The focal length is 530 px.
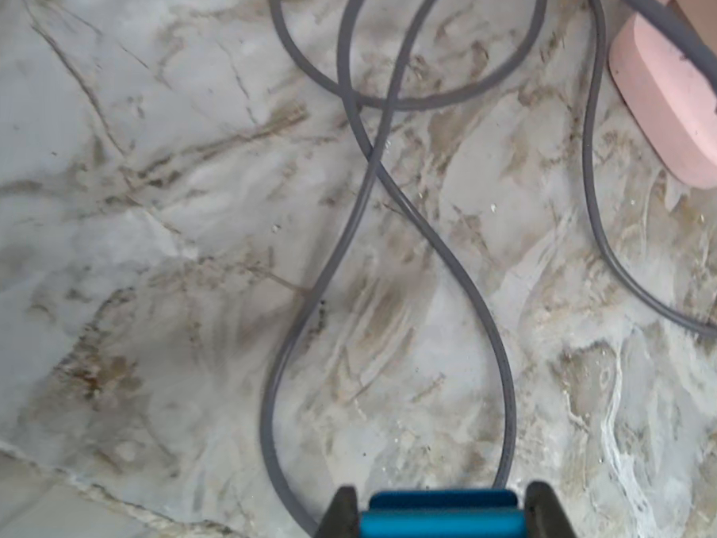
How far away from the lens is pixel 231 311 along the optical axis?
9.51 inches

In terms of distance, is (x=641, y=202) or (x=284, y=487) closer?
(x=284, y=487)

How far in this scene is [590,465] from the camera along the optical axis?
23.9 centimetres

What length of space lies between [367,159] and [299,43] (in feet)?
0.214

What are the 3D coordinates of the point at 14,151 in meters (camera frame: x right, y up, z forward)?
(-0.143, 0.048, 0.247)

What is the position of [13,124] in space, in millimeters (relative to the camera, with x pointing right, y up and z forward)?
(-145, 60, 249)

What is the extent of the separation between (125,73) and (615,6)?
0.852 ft

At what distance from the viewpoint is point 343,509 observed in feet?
0.301

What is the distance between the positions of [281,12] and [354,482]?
207 millimetres

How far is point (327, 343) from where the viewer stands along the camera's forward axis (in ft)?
0.792

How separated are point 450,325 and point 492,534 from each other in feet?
0.538

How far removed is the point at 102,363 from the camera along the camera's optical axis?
0.775 ft

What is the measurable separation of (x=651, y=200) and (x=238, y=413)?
221 mm

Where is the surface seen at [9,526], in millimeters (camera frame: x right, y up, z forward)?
(-124, -86, 226)

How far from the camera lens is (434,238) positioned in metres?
0.250

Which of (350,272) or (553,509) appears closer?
(553,509)

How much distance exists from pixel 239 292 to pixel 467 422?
113 millimetres

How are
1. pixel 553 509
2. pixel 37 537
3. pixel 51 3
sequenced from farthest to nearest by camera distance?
pixel 51 3 > pixel 37 537 > pixel 553 509

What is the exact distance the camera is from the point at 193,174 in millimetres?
249

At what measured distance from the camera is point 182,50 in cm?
25.8

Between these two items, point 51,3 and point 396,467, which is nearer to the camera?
point 396,467

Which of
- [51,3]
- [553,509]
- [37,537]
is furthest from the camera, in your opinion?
[51,3]

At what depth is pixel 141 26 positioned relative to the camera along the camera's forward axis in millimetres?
259
